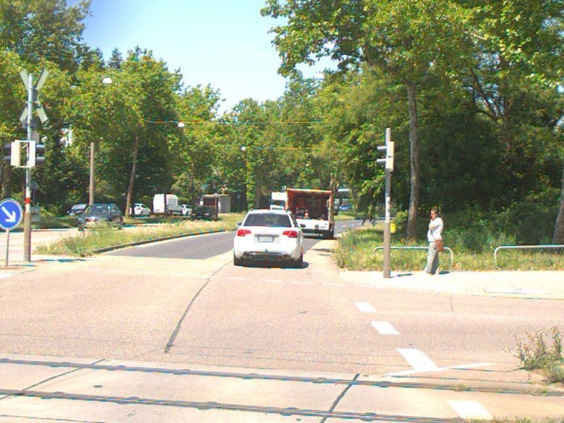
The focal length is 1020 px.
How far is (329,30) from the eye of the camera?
34299 millimetres

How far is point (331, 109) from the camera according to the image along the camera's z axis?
5099 cm

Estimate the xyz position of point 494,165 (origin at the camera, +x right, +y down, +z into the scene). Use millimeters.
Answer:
(8560, -1749, 41408)

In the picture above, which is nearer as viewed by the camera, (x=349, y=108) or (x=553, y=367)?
(x=553, y=367)

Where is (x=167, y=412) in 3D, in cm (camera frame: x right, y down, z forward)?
(-85, 142, 759)

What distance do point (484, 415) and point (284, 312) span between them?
7289 millimetres

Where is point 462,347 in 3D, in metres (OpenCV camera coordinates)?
(2.02, 1.45, 11.52)

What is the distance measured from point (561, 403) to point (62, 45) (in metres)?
63.5

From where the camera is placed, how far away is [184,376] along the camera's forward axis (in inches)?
362

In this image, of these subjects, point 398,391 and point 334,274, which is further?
point 334,274

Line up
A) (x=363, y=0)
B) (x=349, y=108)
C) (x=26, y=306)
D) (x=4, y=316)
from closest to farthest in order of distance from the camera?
(x=4, y=316), (x=26, y=306), (x=363, y=0), (x=349, y=108)

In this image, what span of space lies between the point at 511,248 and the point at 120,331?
19689 mm

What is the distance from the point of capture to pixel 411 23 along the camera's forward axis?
2705 centimetres

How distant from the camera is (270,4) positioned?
35.6m

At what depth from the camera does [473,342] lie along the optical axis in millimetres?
11964

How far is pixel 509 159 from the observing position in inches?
1727

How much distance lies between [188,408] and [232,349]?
3.20m

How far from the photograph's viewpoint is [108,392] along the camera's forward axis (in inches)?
330

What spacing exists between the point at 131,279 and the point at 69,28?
171 ft

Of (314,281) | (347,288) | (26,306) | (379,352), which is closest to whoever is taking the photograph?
(379,352)

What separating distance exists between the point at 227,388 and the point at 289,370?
1.11 m

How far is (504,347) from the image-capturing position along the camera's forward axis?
38.2ft

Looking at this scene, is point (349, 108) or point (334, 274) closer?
point (334, 274)
